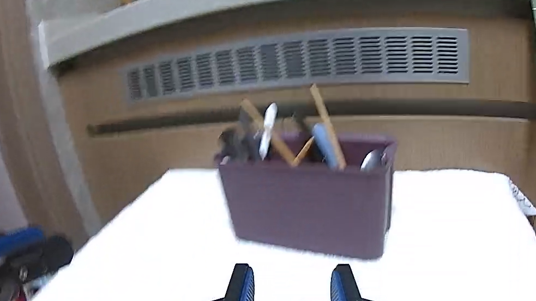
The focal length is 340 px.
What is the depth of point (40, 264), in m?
0.132
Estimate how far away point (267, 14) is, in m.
0.449
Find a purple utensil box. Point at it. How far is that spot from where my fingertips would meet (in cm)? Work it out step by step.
Where the fingertips would meet: pixel (292, 280), depth ≈ 12.9 cm
Purple utensil box: pixel (314, 207), depth ≈ 32.9 cm
Forward = object depth − fingertip depth = 32.9 − 12.9 = 20.0 cm
Right of the fingertips ≈ 2.4 cm
Down from the fingertips ≈ -1.7 cm
Straight-line distance = √(forward² + right² + down²) = √(20.0² + 2.4² + (-1.7)²) = 20.2 cm
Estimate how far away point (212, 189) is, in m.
0.529
